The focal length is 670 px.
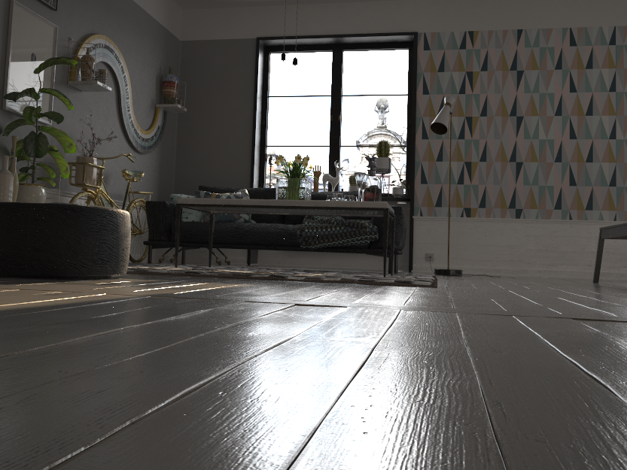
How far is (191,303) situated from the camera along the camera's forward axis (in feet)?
6.22

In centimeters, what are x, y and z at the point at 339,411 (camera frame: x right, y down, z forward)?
(3, 18, 68)

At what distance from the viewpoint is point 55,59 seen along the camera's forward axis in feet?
15.3

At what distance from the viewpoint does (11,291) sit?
2132 millimetres

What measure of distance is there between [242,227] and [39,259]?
9.80 ft

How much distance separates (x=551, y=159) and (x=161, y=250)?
431 cm

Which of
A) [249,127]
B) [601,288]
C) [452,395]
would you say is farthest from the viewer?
[249,127]

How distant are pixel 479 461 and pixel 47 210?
273cm

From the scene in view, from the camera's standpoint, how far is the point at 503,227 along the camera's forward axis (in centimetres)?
702

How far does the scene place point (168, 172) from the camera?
24.8 ft

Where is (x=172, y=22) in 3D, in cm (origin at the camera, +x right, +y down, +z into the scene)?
(-162, -244, 750)

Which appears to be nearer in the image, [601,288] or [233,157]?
[601,288]

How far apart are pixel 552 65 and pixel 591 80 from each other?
0.42 m

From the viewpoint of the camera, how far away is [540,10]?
7024mm

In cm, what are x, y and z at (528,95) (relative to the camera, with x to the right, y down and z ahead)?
(226, -148, 702)

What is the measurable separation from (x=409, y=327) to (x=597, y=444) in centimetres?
92

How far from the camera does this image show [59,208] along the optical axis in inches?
115

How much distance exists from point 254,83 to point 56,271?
198 inches

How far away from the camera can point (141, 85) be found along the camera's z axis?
6784mm

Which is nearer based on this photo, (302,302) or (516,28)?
(302,302)

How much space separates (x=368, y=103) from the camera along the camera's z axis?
126 ft

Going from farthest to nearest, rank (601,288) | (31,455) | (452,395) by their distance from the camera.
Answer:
1. (601,288)
2. (452,395)
3. (31,455)
